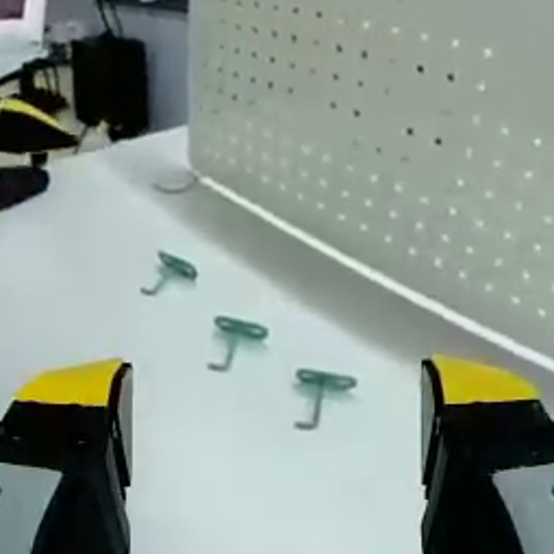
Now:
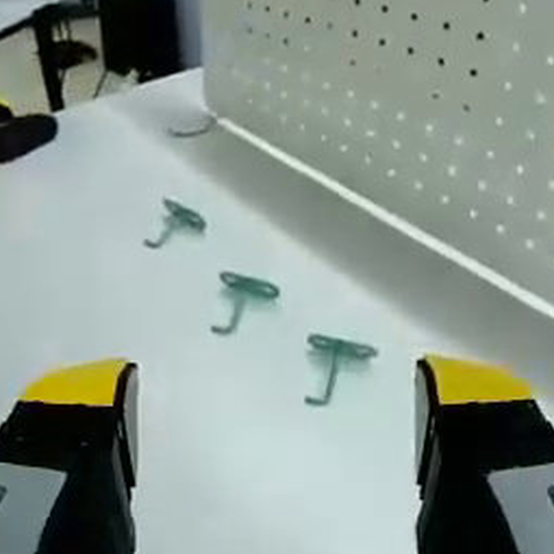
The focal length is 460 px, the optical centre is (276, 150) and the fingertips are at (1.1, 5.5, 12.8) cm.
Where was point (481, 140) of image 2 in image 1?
[444, 198]
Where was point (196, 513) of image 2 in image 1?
[195, 535]
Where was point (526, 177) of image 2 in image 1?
[485, 229]
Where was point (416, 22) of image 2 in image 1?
[388, 96]
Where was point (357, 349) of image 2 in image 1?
[339, 381]
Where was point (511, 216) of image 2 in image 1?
[471, 263]
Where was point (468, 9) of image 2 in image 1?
[434, 85]
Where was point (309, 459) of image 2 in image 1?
[301, 482]
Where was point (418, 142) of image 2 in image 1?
[387, 200]
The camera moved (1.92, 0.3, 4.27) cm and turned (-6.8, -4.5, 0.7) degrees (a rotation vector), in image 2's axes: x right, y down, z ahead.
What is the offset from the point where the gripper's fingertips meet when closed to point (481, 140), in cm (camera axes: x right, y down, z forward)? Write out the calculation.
In image 1: (444, 198)
Lens distortion: too large to triangulate
Estimated depth ≈ 29.5 cm
Right of the camera ≈ 14.1 cm
Down from the camera ≈ -0.7 cm
From the fingertips = (right, down, depth) - fingertips = (14.1, -0.7, 29.5) - (1.1, 5.5, 12.8) = (13.0, -6.2, 16.7) cm
Between the fingers? no
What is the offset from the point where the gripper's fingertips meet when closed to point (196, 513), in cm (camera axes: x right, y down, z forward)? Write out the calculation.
In image 1: (195, 535)
Lens distortion: too large to triangulate
Estimated depth ≈ 17.7 cm
Right of the camera ≈ -4.0 cm
Down from the camera ≈ 18.4 cm
From the fingertips = (right, down, depth) - fingertips = (-4.0, 18.4, 17.7) - (1.1, 5.5, 12.8) = (-5.1, 12.9, 4.9) cm
Between the fingers? no
